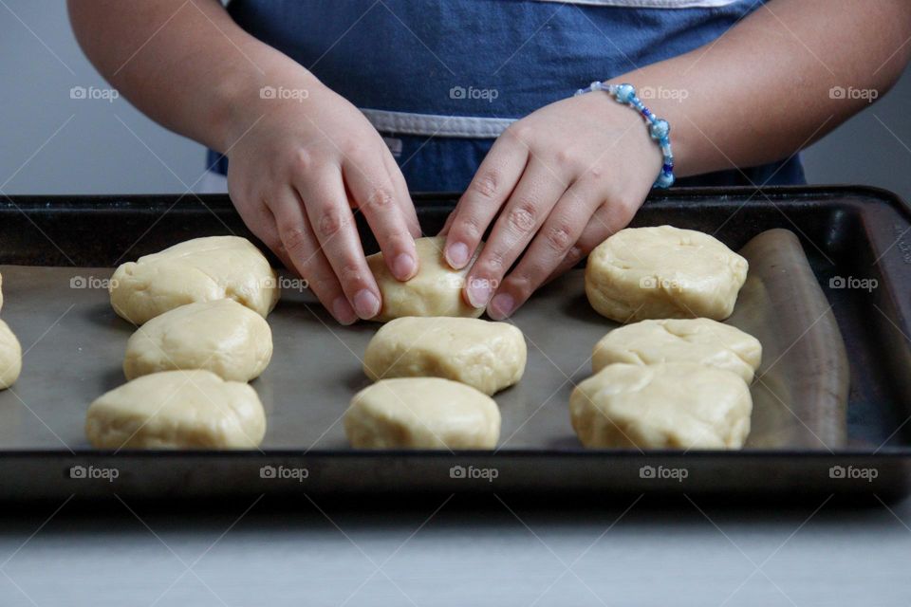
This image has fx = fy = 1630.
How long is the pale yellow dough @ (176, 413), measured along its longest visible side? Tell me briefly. It comes to about 2.7 inches.
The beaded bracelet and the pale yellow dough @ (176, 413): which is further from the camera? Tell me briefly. It's the beaded bracelet.
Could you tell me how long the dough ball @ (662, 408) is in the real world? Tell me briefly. 2.8 inches end to end.
